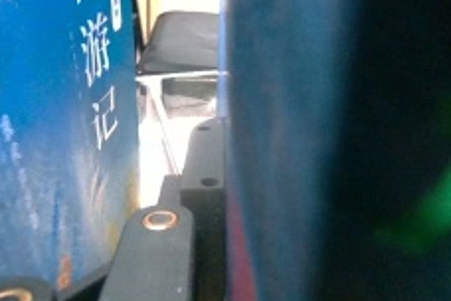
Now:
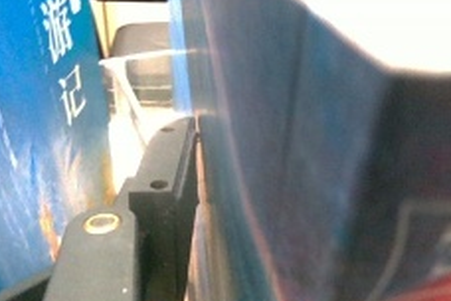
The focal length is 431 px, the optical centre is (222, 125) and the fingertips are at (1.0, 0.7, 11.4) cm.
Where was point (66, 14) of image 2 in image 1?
[105, 34]
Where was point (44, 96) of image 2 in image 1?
[75, 126]
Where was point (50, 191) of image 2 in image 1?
[72, 234]
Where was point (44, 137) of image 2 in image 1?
[70, 175]
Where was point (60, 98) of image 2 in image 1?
[92, 122]
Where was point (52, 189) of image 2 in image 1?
[74, 231]
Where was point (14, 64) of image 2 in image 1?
[46, 100]
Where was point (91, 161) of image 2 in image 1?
[118, 182]
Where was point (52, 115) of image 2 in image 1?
[81, 145]
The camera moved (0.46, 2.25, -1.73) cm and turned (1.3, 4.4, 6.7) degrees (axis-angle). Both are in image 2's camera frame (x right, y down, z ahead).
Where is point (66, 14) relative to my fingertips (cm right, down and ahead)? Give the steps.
Same point in image 1: (105, 34)
Lens distortion: small
Corrected for the turn = (105, 34) rotated by (-1.3, -4.4, -6.7) degrees = (60, 58)
Disparity in y = 58 − 14 = 44 px
Pixels from centre = 58 − 125 = -67 px
Depth = (focal length × move down − pixels from centre × move ahead) / disparity = (431 × 2.25 − (-67) × (-1.73)) / 44 = (969.75 − 115.91) / 44 = 853.84 / 44 = 19.4 cm
Right of the camera = (x − centre x) × depth / focal length = (66 − 222) × 19.4 / 431 = -7.0 cm
Down from the camera = (y − centre y) × depth / focal length = (14 − 125) × 19.4 / 431 = -5.0 cm
Offset = (right, down, depth) − fingertips = (-7.0, -5.0, 19.4) − (1.0, 0.7, 11.4) = (-8.0, -5.7, 8.0) cm
Would the fingertips close on that exact spot? no
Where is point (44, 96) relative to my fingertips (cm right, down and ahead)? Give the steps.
Same point in image 1: (75, 126)
Lens distortion: small
Corrected for the turn = (75, 126) rotated by (-1.3, -4.4, -6.7) degrees = (39, 156)
Disparity in y = 156 − 96 = 60 px
Pixels from centre = 156 − 125 = 31 px
Depth = (focal length × move down − pixels from centre × move ahead) / disparity = (431 × 2.25 − 31 × (-1.73)) / 60 = (969.75 − (-53.63)) / 60 = 1023.38 / 60 = 17.1 cm
Right of the camera = (x − centre x) × depth / focal length = (44 − 222) × 17.1 / 431 = -7.1 cm
Down from the camera = (y − centre y) × depth / focal length = (96 − 125) × 17.1 / 431 = -1.2 cm
Offset = (right, down, depth) − fingertips = (-7.1, -1.2, 17.1) − (1.0, 0.7, 11.4) = (-8.1, -1.9, 5.7) cm
Would the fingertips close on that exact spot? no
